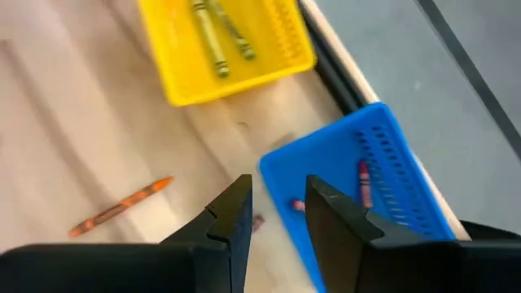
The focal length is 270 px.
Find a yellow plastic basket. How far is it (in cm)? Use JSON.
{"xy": [187, 85], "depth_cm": 24.2}
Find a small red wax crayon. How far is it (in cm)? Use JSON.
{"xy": [364, 183], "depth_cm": 25.1}
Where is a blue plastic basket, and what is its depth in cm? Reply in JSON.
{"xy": [391, 155], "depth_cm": 22.0}
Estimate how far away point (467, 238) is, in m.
0.262
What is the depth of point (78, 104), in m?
0.234
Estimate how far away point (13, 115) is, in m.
0.226
